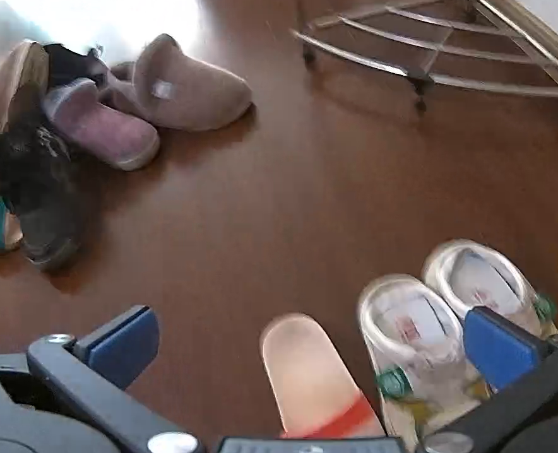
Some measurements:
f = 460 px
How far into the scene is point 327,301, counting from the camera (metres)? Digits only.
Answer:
0.534
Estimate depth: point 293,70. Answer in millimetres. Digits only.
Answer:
822
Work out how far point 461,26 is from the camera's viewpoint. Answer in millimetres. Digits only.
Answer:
712
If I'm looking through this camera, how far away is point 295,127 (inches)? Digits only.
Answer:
28.6
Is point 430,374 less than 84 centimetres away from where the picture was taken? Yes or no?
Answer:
yes
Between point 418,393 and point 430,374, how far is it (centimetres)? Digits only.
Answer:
2.2
